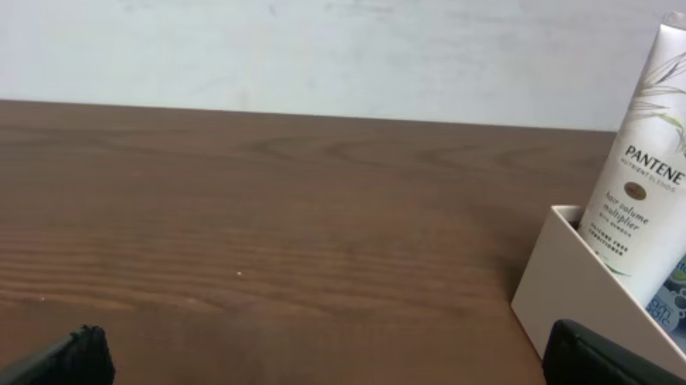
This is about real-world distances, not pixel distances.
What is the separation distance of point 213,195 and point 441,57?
13.41 inches

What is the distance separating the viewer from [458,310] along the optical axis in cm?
34.3

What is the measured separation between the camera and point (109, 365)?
0.313 ft

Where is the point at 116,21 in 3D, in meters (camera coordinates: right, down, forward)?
(-0.275, -0.207, 0.534)

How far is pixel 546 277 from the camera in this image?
0.306 metres

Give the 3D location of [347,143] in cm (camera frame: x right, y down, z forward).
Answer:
(0.5, -6.0, 55.9)

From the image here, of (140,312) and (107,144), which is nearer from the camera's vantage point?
(140,312)

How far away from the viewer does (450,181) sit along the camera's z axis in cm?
50.3

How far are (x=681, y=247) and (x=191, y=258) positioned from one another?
0.318 metres

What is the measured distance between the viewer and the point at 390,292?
0.351 metres

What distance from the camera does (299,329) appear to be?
0.312 m

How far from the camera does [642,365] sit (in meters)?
0.075

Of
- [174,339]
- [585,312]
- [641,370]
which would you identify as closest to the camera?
[641,370]

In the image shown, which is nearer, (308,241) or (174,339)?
(174,339)

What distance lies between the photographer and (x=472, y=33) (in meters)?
0.576

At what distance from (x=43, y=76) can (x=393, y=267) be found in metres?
0.511

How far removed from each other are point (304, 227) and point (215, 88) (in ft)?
0.916

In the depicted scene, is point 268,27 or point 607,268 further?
point 268,27

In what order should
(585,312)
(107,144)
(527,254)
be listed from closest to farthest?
(585,312)
(527,254)
(107,144)

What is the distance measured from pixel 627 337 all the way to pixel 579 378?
18.6 cm

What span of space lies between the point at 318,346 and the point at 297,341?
0.56 inches

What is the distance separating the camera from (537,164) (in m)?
0.559

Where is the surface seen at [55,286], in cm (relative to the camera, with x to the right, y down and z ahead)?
(-20.7, 6.8, 31.7)
